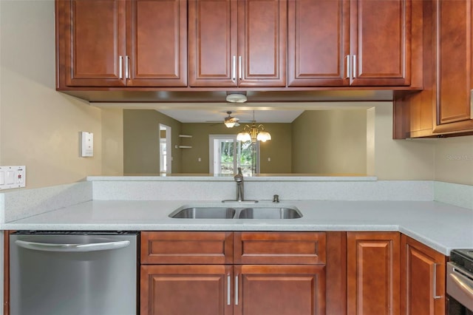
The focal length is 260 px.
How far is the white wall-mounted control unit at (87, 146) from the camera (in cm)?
183.7
